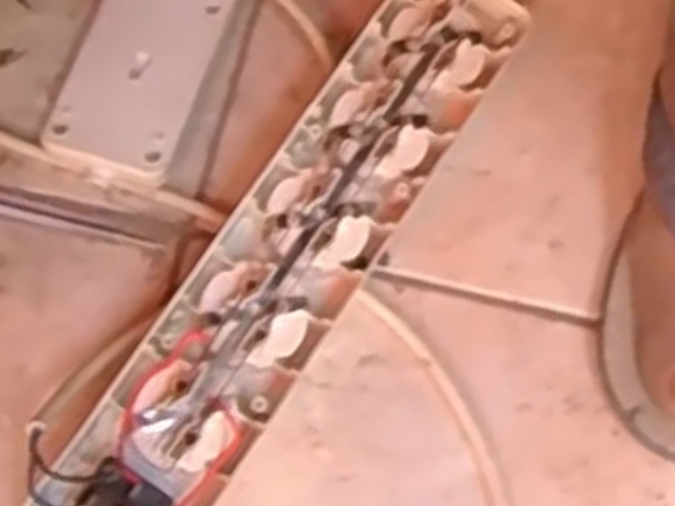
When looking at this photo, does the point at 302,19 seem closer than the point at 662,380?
No

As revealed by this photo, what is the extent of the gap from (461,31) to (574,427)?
163 millimetres

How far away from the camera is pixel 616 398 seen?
19.40 inches

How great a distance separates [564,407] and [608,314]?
0.04m

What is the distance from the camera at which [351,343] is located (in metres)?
0.50

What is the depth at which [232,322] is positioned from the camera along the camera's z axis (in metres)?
0.48

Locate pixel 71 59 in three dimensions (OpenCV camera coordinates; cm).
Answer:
(-11.5, -8.3, 54.2)

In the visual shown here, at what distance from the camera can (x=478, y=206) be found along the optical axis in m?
0.52

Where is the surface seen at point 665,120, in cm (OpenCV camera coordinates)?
(12.9, -5.2, 49.9)

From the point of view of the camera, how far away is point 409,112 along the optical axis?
501 mm

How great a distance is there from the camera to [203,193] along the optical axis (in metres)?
0.52

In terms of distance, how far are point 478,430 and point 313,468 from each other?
0.06 metres

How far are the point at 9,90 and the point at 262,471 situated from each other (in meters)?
0.19

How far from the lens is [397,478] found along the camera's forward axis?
1.593 feet

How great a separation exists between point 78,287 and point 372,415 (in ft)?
0.42

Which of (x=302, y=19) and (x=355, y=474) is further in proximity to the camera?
(x=302, y=19)

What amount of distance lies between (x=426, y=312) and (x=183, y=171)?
11.5 centimetres

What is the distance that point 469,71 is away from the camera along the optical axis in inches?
20.14

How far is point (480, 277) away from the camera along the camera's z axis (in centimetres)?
51.2

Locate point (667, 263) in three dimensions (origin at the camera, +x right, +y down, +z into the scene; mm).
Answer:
(125, 4, 484)
